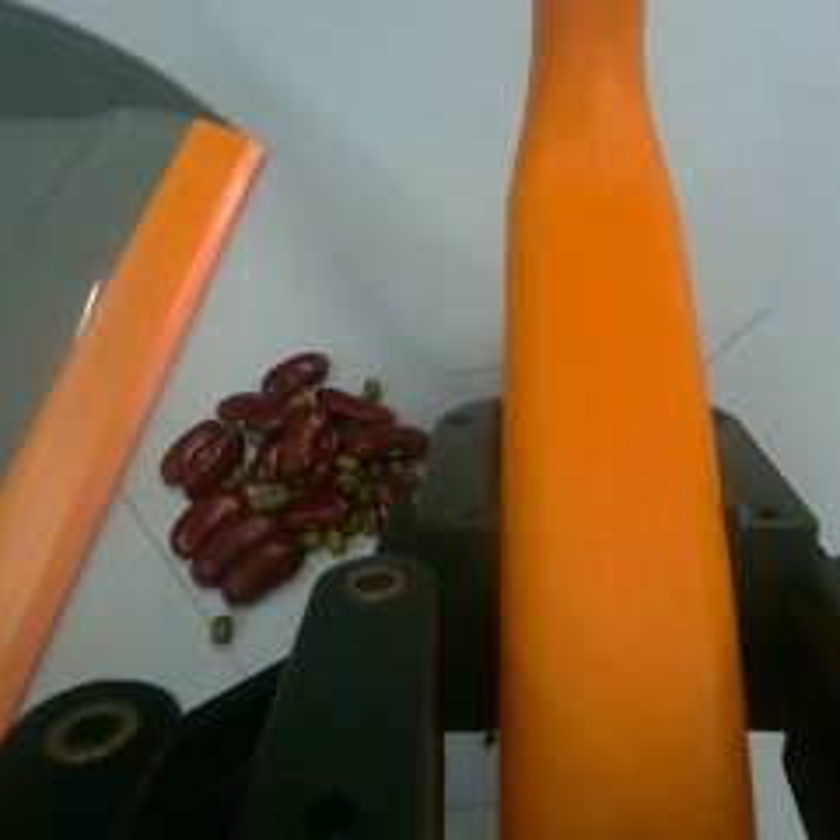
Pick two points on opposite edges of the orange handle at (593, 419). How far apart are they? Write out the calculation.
Actual size ≈ 2.2 cm
Opposite edges: (505, 419), (708, 419)
Apparent size = 708 − 505 = 203 px
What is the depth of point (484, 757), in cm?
11.7
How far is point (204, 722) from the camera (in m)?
0.064
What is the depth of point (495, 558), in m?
0.078
